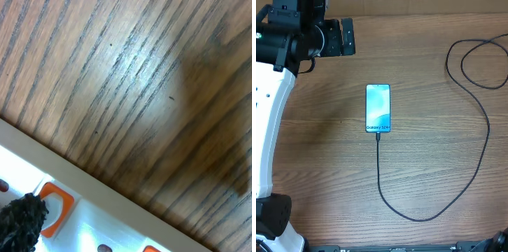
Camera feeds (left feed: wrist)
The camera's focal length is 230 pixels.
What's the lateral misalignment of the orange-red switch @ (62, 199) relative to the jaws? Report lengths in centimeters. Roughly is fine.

left 4 cm

